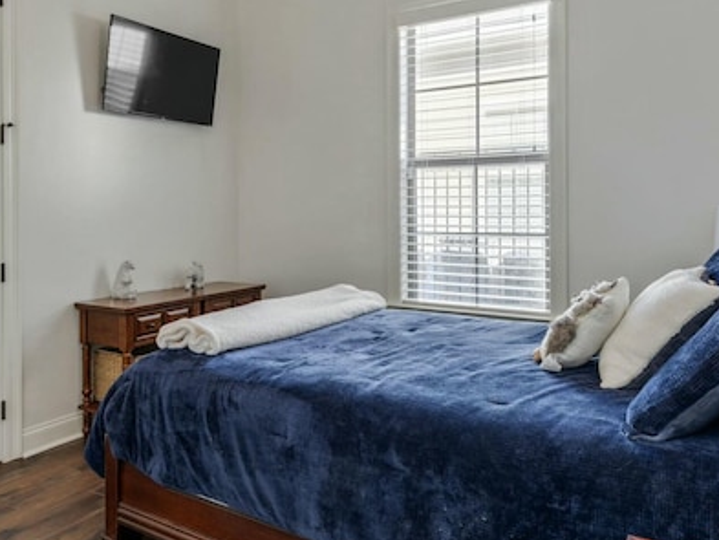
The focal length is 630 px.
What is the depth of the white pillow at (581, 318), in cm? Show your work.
Edge pixels: (620, 276), (553, 372)
True span ≈ 36.9 cm
Span in pixels = √((620 - 553)² + (372 - 276)²) = 117 px
Depth = focal length · true span / span in pixels = 630 · 36.9 / 117 = 198.7 cm
